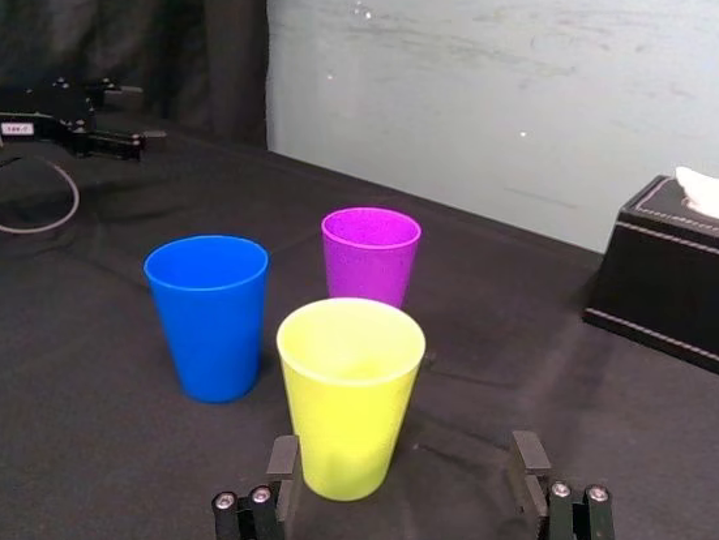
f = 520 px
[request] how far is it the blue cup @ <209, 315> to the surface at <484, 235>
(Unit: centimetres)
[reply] Close to 35.5 centimeters.
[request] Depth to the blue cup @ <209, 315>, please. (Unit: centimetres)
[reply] Estimated at 25.9 centimeters.
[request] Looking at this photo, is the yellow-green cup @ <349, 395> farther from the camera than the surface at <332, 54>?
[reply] No.
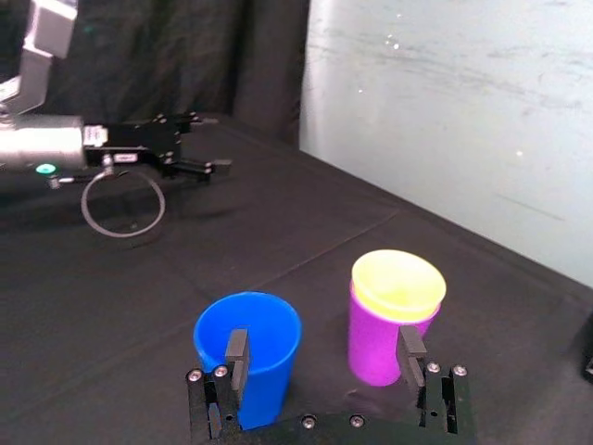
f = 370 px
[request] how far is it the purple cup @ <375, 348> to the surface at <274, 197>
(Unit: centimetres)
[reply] Close to 32.8 centimeters.
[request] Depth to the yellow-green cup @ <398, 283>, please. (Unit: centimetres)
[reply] Estimated at 27.0 centimeters.
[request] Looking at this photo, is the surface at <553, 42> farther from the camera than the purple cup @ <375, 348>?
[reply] Yes.
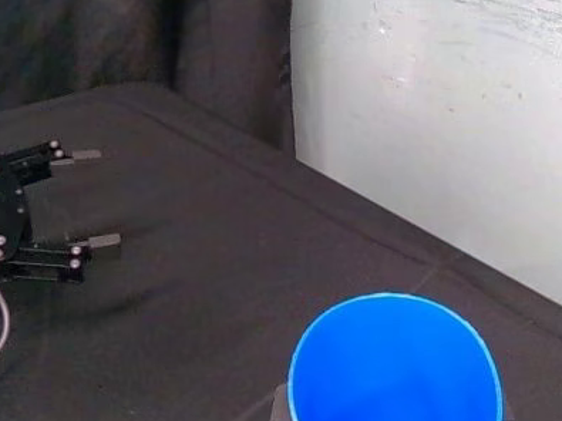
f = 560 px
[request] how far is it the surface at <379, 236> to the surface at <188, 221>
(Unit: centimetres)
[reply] Close to 18.3 centimeters.
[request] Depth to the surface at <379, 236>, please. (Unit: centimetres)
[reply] Estimated at 51.7 centimeters.
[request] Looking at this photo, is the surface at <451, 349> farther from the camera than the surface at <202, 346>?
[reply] No.
